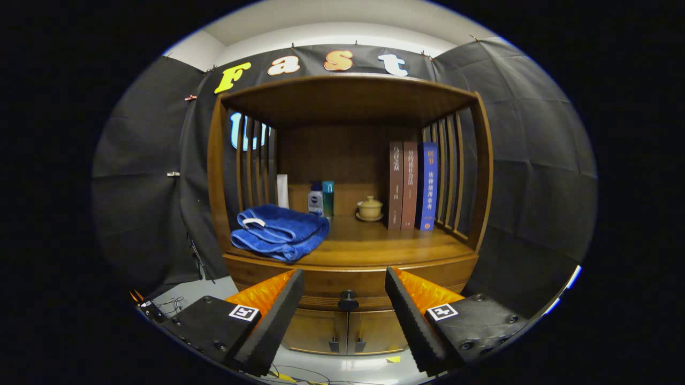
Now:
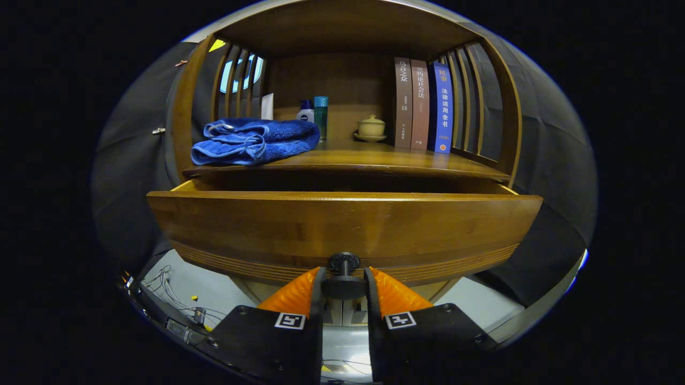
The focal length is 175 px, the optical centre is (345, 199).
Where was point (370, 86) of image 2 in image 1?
[369, 162]
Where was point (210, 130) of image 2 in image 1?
[245, 222]
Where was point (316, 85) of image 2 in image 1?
[322, 161]
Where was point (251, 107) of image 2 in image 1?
[269, 184]
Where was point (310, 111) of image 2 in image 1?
[319, 193]
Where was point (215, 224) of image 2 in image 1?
hidden
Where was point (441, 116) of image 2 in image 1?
[426, 200]
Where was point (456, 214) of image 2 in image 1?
hidden
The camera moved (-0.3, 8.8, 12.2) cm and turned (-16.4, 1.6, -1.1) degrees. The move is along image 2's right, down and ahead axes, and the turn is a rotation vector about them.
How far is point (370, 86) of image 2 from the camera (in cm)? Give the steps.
In image 1: (369, 162)
Lens distortion: too large to triangulate
Estimated depth ≈ 41.3 cm
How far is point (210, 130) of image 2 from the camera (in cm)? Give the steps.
In image 1: (245, 222)
Lens distortion: too large to triangulate
Estimated depth ≈ 20.6 cm
